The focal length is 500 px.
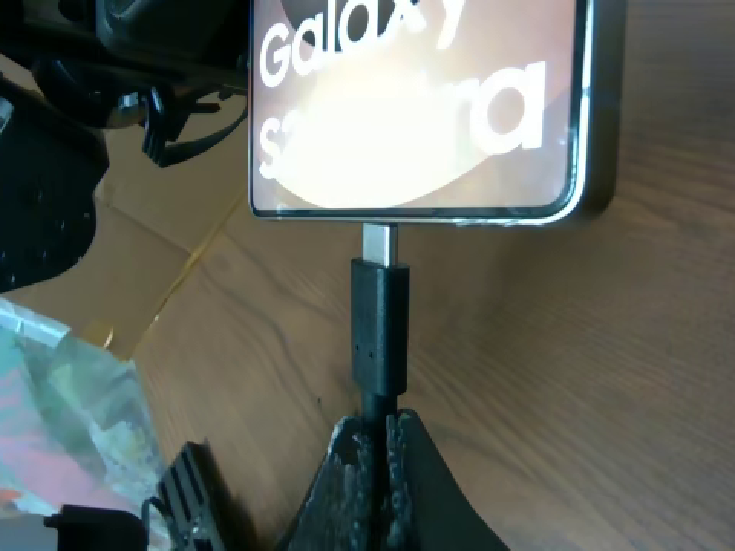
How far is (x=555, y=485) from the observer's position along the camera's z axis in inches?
11.30

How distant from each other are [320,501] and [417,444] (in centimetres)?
1.9

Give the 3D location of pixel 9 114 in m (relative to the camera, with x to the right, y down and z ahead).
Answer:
(-0.124, -0.056, 0.170)

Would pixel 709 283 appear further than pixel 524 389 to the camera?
No

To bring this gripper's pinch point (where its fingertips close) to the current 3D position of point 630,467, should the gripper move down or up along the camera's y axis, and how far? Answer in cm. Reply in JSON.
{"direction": "down", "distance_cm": 6.9}

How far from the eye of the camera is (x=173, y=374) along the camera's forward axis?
2.249 feet

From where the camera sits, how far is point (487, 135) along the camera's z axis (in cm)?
6.6

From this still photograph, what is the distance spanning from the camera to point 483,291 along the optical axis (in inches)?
15.55

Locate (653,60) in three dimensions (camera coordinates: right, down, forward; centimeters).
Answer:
(23.1, -17.4, 39.8)

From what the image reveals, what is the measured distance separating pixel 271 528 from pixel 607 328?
31.4 cm

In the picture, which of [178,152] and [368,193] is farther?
[178,152]

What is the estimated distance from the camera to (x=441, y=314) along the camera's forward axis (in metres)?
0.413

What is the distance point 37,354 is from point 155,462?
283 millimetres

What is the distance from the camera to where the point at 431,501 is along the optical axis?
64 mm

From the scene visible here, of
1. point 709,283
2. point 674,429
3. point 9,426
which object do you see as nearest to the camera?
point 674,429

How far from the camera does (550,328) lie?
340mm

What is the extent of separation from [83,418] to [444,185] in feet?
3.070

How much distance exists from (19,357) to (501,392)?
0.758 m

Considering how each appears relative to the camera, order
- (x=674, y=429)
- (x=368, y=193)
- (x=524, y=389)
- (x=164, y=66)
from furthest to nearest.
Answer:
(x=524, y=389)
(x=674, y=429)
(x=164, y=66)
(x=368, y=193)

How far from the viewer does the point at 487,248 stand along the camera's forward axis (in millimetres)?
416

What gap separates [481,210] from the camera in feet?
0.219

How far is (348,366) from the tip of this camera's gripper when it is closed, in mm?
365

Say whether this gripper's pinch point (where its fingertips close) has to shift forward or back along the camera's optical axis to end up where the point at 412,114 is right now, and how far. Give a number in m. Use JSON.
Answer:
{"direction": "back", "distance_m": 0.020}

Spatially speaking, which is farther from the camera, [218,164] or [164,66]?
[218,164]

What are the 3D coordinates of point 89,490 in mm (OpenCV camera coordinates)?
(-484, 375, 858)

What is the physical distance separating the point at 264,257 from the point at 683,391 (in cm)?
52.5

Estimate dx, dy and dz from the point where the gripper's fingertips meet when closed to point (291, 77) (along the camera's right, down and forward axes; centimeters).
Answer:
(-1.4, -7.3, 0.1)
